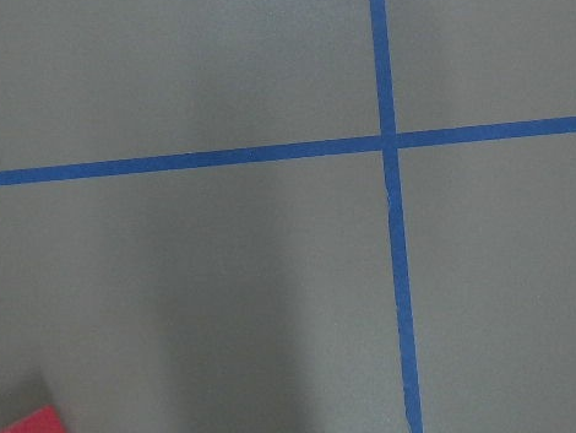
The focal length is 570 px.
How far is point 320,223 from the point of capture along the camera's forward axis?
1.241ft

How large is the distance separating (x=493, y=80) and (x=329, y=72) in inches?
4.24

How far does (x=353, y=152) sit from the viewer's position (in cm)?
37.5

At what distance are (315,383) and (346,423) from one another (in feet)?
0.109

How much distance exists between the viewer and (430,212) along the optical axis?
1.220ft

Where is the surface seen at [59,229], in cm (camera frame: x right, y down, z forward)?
(-15.8, 0.9, 39.4)

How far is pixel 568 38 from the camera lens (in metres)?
0.361

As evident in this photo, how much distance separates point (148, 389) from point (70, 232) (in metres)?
0.120

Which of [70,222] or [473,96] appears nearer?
[473,96]

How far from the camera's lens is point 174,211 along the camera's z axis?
387 millimetres

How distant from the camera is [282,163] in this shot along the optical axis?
379 mm

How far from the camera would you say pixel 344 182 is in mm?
376

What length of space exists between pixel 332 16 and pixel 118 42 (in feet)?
0.486

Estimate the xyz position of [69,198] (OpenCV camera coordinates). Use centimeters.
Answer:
(-15.1, -1.3, 39.3)

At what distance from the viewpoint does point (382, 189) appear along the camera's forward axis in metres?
0.374

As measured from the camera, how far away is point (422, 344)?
14.74 inches

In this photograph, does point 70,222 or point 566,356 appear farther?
point 70,222

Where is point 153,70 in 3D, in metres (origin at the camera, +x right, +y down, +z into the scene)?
(-0.092, -0.100, 0.385)

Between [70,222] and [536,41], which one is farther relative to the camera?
[70,222]

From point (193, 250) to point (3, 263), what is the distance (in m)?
0.135

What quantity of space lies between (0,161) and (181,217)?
0.135 m
